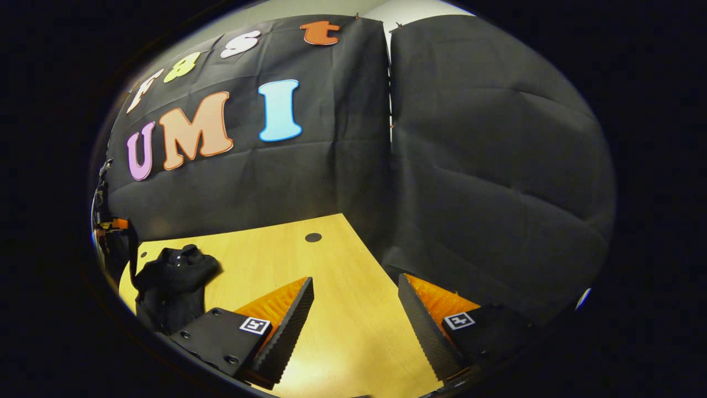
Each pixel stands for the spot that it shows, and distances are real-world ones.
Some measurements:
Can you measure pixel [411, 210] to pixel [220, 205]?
About 854 mm.
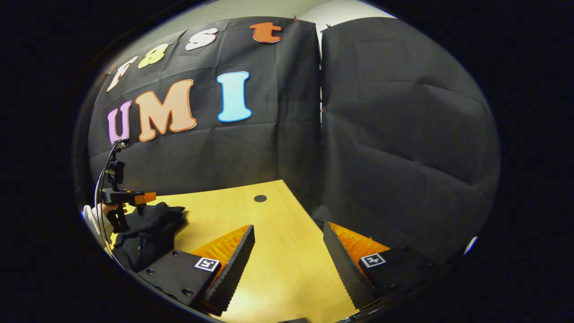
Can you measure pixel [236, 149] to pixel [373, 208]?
About 767 mm.
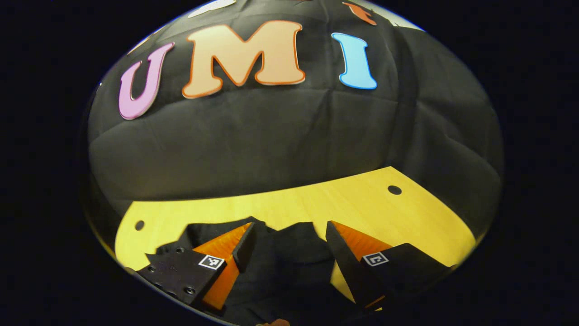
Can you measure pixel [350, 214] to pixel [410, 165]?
About 471 mm.
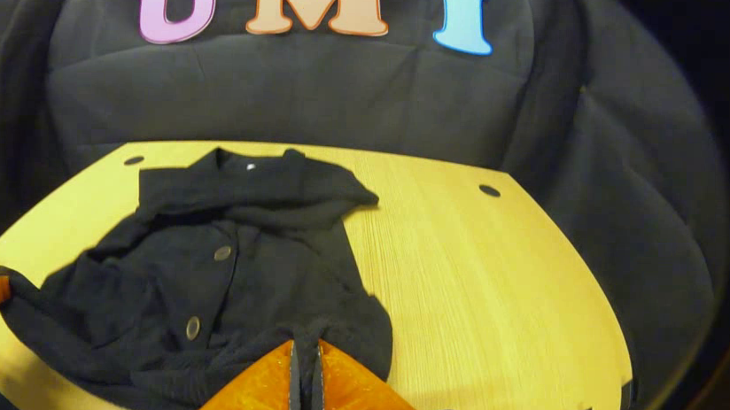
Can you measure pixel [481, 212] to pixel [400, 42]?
About 519 mm.
